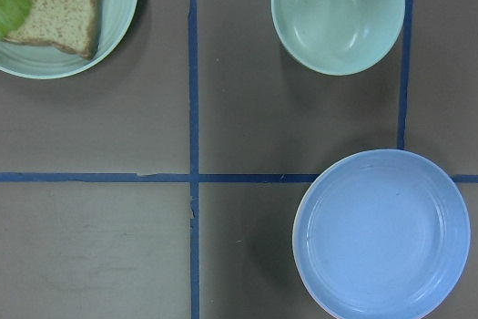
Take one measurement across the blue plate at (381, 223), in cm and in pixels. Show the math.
Actual span ≈ 20.4 cm
Edges: (293, 239), (470, 239)
Span in the image = 470 - 293 = 177 px
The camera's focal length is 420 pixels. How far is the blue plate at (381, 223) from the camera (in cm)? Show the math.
Depth = focal length · actual span / span in the image = 420 · 20.4 / 177 = 48.4 cm
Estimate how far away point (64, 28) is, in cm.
43.2
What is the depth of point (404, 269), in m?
0.51
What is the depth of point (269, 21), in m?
0.47
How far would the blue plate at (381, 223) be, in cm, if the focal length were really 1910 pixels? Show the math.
Depth = focal length · actual span / span in the image = 1910 · 20.4 / 177 = 220.1 cm
